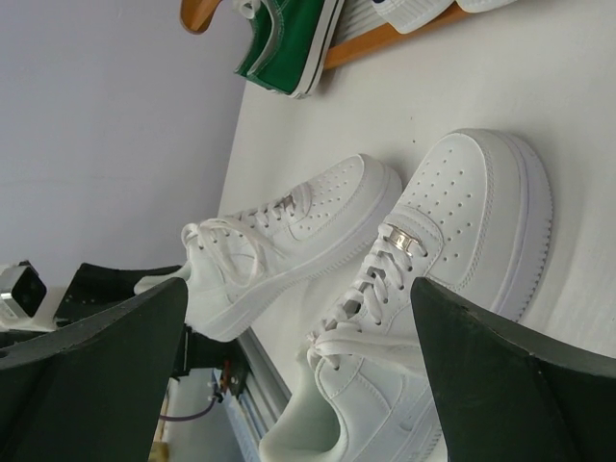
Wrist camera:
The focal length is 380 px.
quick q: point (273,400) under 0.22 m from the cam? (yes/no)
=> No
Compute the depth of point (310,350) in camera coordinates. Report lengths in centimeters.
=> 24.3 cm
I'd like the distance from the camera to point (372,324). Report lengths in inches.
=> 9.3 in
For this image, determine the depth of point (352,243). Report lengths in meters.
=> 0.330 m
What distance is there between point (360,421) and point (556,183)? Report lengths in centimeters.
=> 19.3 cm
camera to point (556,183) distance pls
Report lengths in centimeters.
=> 23.2 cm
